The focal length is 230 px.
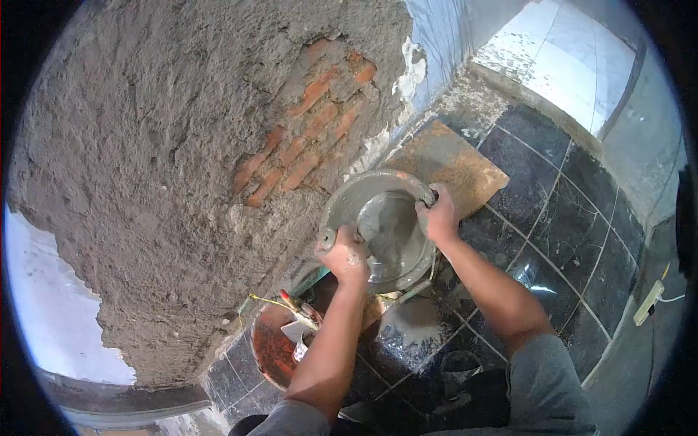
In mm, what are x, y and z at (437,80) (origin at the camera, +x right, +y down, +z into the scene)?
(324, -519, 674)

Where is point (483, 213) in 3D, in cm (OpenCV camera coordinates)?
(39.7, -2.1, 59.0)

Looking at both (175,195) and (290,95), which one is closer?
(175,195)

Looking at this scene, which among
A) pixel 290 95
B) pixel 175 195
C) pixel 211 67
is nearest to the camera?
pixel 211 67

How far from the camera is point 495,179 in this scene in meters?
0.587

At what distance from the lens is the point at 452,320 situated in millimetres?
544

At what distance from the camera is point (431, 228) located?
1.386ft

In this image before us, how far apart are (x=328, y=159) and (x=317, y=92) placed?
216 mm

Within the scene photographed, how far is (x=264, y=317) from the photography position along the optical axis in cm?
59.1

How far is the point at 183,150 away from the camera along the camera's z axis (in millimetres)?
315

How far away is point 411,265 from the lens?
0.461 m

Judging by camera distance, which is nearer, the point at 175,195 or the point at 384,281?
the point at 175,195

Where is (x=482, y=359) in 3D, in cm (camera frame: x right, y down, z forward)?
(36.9, 39.1, 45.6)

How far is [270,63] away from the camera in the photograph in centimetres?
32.6

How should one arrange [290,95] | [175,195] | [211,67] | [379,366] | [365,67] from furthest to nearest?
1. [379,366]
2. [365,67]
3. [290,95]
4. [175,195]
5. [211,67]

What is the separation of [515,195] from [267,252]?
0.804 meters

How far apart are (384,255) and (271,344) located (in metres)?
0.456

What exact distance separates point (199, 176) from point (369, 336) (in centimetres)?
62.3

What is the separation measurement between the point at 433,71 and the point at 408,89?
0.148 metres

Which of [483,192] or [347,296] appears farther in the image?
[483,192]

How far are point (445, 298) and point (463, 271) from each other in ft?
0.794

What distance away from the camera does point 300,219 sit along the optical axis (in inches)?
26.67

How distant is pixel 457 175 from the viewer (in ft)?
2.137
